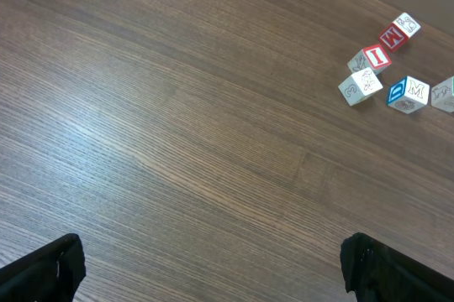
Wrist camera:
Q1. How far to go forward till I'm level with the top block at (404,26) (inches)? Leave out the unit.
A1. 12.5

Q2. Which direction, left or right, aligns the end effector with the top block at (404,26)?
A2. right

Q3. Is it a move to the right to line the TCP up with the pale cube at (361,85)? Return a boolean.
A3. true

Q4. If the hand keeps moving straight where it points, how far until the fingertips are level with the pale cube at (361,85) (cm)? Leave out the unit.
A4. 24.5

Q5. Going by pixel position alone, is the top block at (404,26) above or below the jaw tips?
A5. above

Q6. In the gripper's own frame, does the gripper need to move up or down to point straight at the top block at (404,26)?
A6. up

